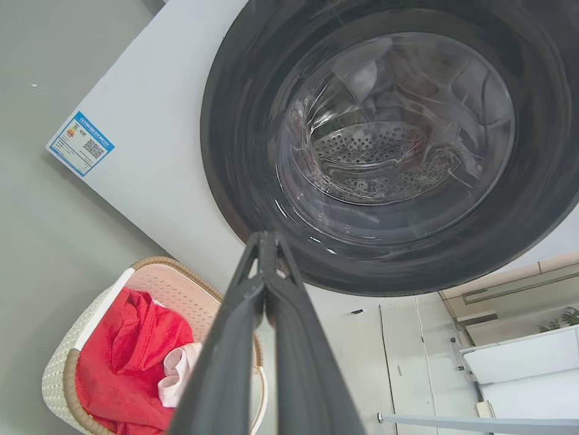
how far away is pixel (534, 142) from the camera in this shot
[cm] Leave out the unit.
35.8
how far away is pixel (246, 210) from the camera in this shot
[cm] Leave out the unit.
46.1
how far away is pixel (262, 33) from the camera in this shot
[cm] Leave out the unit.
31.4
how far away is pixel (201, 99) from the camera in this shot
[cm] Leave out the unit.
38.7
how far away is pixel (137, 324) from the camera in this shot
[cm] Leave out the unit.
42.7
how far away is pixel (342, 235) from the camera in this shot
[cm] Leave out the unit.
51.8
